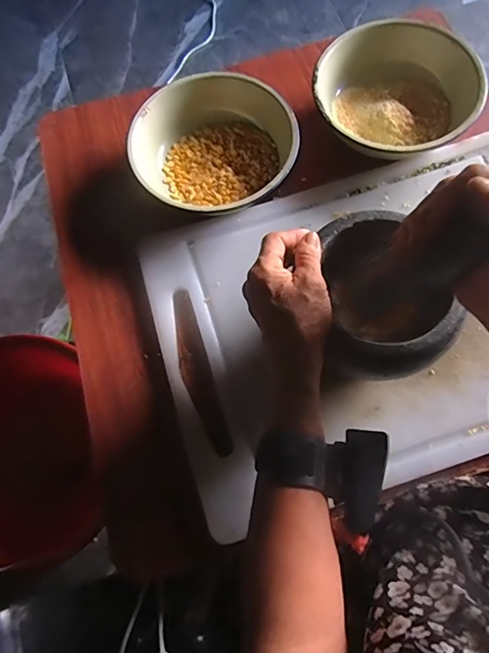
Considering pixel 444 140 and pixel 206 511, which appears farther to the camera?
pixel 444 140

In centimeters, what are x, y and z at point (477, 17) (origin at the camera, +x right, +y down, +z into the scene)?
(67.7, -89.8, 129.4)

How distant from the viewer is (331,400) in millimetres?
436

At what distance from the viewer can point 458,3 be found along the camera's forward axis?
1311 millimetres

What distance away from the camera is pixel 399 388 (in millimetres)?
450

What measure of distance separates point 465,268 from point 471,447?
226 millimetres

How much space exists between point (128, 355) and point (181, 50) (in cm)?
109.7

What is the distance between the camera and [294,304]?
1.125ft

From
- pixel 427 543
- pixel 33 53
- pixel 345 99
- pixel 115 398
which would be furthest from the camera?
pixel 33 53

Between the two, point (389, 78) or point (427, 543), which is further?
point (389, 78)

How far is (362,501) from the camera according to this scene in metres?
0.326

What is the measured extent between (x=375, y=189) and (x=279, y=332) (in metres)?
0.278

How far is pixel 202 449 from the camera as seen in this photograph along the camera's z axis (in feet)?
1.434

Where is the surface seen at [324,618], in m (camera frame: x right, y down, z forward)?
(0.049, 0.179, 0.282)

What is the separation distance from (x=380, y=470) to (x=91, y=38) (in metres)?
1.361

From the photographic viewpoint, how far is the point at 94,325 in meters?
0.497

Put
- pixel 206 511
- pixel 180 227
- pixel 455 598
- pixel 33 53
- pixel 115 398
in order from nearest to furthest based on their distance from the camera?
pixel 455 598, pixel 206 511, pixel 115 398, pixel 180 227, pixel 33 53

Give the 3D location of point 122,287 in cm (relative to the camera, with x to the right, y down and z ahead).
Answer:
(-13.7, -4.4, 50.7)

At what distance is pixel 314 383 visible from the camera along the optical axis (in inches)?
13.26

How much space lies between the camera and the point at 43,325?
970 mm

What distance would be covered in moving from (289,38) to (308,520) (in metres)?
1.339

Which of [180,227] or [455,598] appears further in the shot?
[180,227]
